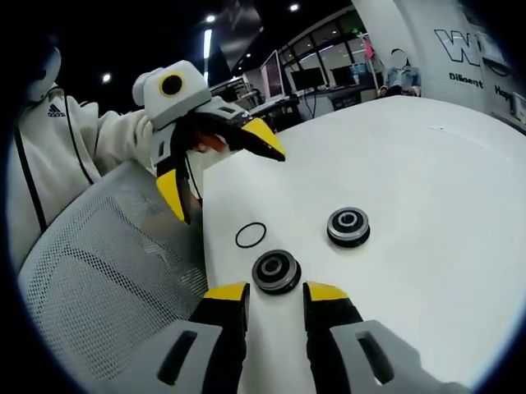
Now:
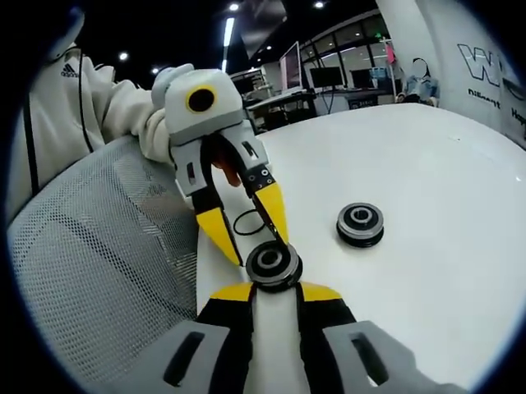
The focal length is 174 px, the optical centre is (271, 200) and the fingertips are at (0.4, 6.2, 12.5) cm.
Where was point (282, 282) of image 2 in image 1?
[283, 286]
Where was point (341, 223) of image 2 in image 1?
[330, 228]
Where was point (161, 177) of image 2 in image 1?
[156, 197]
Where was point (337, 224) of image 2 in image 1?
[327, 229]
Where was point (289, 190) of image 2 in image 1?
[281, 200]
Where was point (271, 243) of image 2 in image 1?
[272, 252]
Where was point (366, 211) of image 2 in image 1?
[351, 215]
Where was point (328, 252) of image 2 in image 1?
[321, 254]
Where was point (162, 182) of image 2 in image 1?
[157, 202]
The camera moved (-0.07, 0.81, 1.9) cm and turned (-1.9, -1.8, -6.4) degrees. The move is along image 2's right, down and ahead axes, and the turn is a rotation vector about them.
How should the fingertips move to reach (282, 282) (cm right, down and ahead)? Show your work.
Same point in image 1: (283, 286)
Lens distortion: small
With the camera's turn undone = (283, 286) rotated by (1.9, 1.8, 6.4) degrees = (279, 280)
Shift in x = 279 - 282 = -3 px, too small to triangulate
Depth: about 11.2 cm
Right of the camera: about 0.8 cm
Down from the camera: about 5.7 cm
From the fingertips = (right, down, depth) - fingertips = (0.8, 5.7, 11.2) - (0.4, 6.2, 12.5) = (0.4, -0.5, -1.3) cm
If I closed now, would that point be between the fingertips? yes
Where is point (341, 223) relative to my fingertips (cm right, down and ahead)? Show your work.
Same point in image 1: (330, 228)
Lens distortion: small
With the camera's turn undone = (330, 228) rotated by (1.9, 1.8, 6.4) degrees = (333, 229)
Shift in x = 333 - 341 = -8 px, too small to triangulate
Depth: about 13.6 cm
Right of the camera: about 5.9 cm
Down from the camera: about 1.9 cm
From the fingertips = (right, down, depth) - fingertips = (5.9, 1.9, 13.6) - (0.4, 6.2, 12.5) = (5.5, -4.3, 1.1) cm
If I closed now, would that point be between the fingertips? no
